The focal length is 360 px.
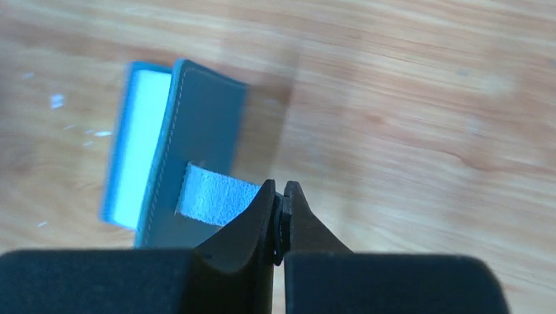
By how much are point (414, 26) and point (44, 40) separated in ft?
0.791

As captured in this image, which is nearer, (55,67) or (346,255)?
(346,255)

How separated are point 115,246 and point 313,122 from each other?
154 millimetres

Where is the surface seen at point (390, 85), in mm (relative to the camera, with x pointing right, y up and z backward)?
(64, 41, -198)

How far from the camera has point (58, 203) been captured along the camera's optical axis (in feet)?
0.821

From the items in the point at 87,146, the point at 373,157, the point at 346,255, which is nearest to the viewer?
the point at 346,255

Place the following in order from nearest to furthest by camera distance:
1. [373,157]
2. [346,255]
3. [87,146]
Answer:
[346,255] < [373,157] < [87,146]

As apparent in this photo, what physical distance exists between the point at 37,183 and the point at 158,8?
0.480 feet

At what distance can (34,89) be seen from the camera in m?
0.249

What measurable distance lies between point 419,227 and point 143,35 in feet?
0.678

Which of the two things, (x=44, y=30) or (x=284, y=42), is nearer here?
(x=284, y=42)

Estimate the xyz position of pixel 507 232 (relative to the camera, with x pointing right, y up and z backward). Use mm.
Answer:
(127, -42, -189)

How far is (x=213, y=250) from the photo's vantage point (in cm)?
8.0

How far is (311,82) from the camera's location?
208 mm

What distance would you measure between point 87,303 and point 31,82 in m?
0.273

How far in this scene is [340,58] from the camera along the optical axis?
0.203 meters

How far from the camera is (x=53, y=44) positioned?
24.4 centimetres

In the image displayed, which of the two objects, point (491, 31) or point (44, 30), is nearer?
point (491, 31)

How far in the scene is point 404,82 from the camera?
196 millimetres

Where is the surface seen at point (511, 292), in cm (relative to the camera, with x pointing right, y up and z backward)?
(12.9, -7.5, -19.0)

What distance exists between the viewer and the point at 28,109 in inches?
9.89

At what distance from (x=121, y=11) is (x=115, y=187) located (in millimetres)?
113

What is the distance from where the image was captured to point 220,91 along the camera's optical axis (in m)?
0.191
